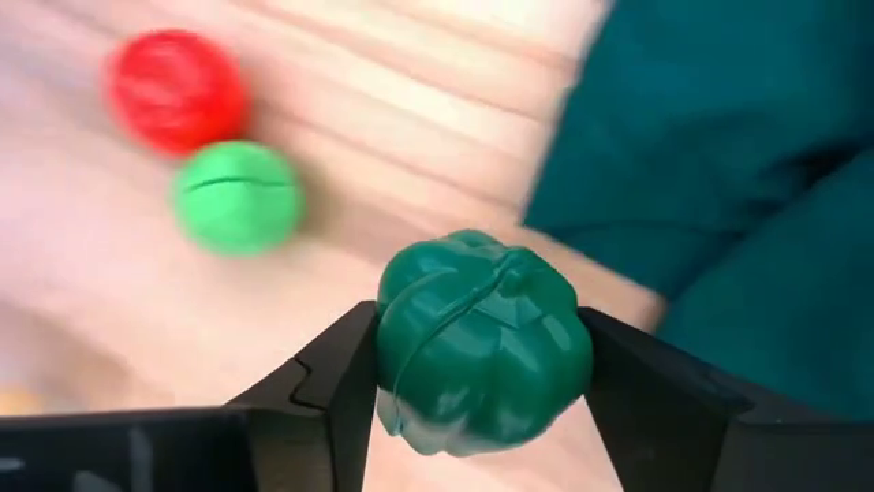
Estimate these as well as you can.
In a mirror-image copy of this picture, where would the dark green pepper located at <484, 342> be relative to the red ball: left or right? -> left
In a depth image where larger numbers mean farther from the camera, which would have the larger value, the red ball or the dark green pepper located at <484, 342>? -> the red ball
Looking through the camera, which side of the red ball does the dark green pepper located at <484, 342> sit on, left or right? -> right
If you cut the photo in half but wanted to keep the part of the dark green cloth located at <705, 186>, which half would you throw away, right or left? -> left
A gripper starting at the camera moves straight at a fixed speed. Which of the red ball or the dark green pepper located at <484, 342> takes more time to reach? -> the red ball
